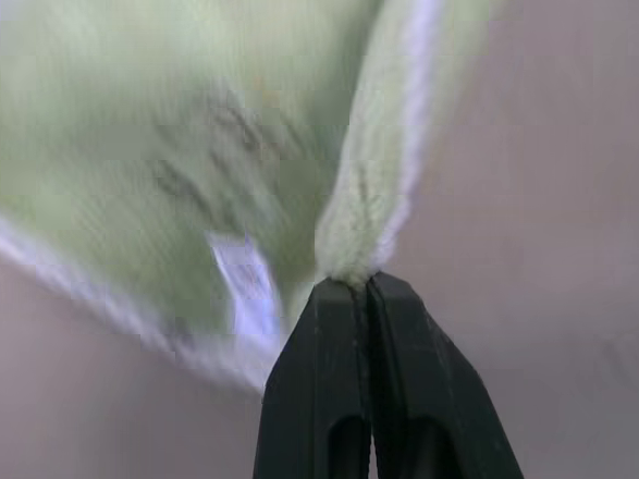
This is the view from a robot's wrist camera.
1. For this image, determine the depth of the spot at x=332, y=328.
Looks like 2.8 in.
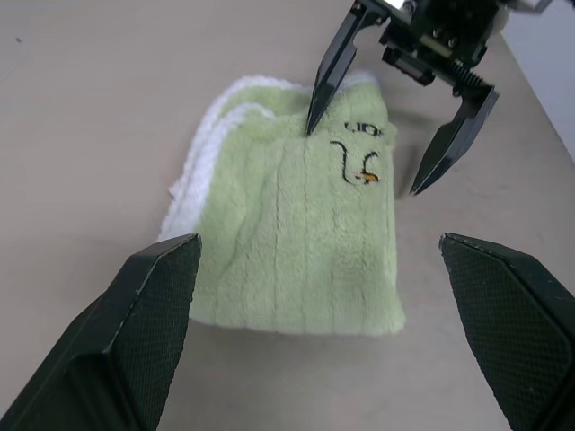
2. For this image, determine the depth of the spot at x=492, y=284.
Looks like 3.0 in.
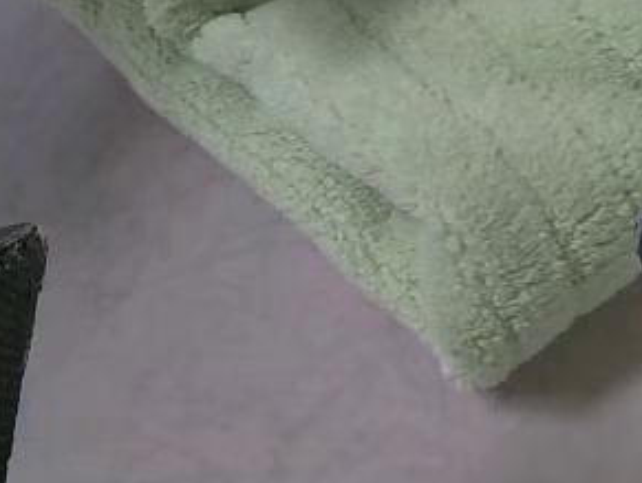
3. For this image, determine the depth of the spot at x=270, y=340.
Looks like 6.5 in.
